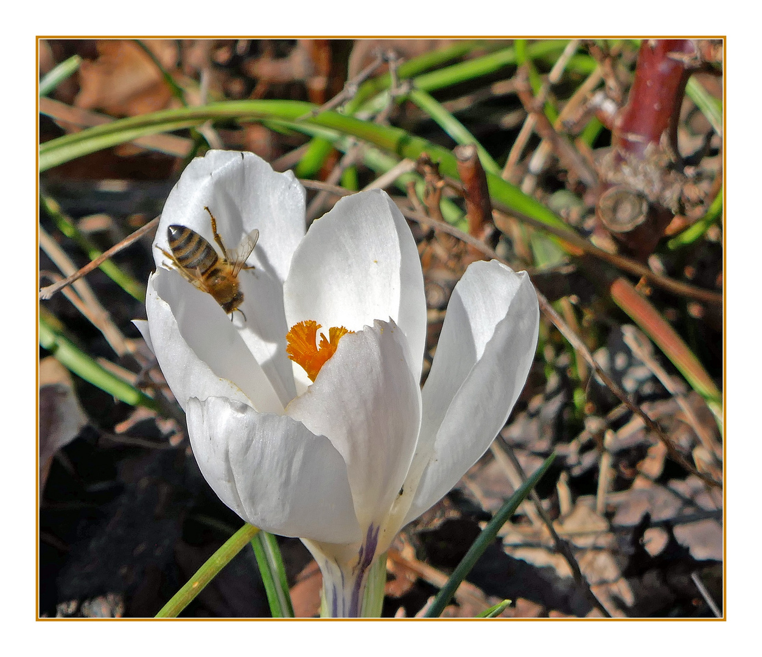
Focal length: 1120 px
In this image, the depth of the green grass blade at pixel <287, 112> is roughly 16.5 centimetres.
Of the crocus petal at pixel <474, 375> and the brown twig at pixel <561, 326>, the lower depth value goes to the crocus petal.
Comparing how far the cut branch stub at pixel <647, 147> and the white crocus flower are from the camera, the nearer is the white crocus flower.
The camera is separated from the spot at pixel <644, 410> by 16.9 centimetres.
